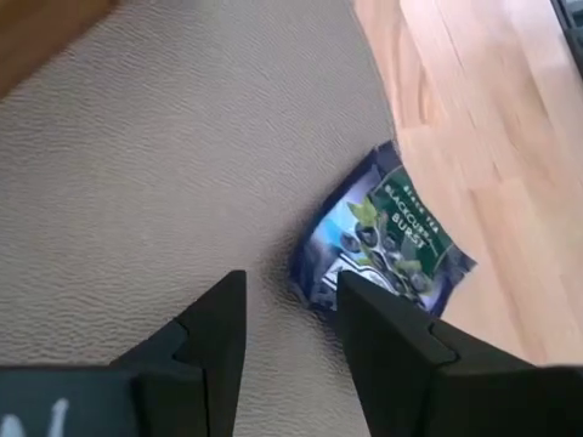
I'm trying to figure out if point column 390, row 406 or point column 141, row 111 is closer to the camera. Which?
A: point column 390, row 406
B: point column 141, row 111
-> A: point column 390, row 406
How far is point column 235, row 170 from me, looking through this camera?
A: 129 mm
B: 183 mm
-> A: 129 mm
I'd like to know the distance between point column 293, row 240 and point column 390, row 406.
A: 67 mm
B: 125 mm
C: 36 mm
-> A: 67 mm
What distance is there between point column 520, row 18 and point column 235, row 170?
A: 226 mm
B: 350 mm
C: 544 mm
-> A: 226 mm
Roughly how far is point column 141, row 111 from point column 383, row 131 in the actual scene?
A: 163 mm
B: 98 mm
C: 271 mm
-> B: 98 mm
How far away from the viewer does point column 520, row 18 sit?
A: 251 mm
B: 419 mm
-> A: 251 mm
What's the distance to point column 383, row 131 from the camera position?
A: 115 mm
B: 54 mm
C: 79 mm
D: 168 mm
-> D: 168 mm
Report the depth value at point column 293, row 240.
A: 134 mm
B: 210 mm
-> A: 134 mm
